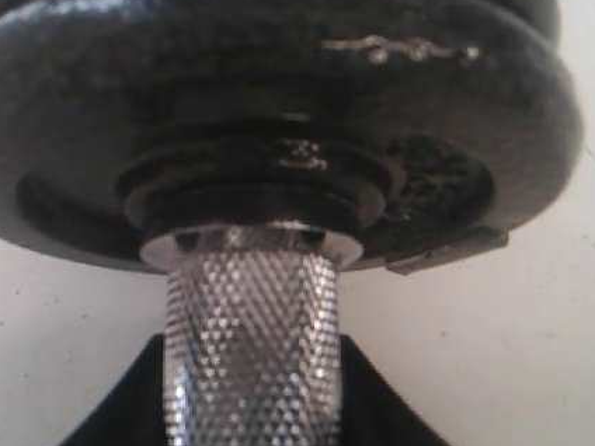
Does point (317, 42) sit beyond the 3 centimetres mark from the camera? yes
